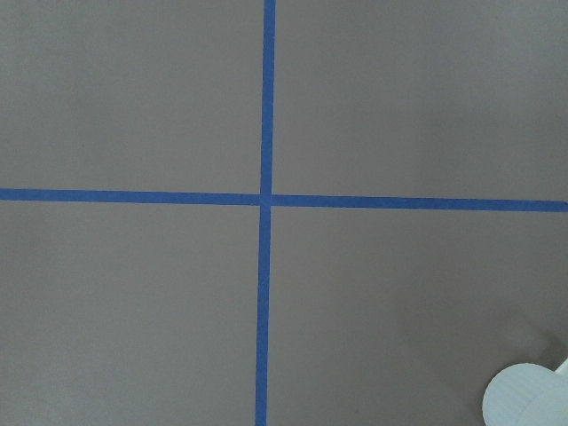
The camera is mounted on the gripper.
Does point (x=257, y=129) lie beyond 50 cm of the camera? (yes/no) no
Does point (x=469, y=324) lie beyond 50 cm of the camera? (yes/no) no
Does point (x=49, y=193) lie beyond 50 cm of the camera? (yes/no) no
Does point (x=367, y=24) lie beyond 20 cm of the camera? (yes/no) yes
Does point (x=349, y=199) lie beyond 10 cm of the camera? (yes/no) yes
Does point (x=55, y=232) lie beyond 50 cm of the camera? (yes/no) no
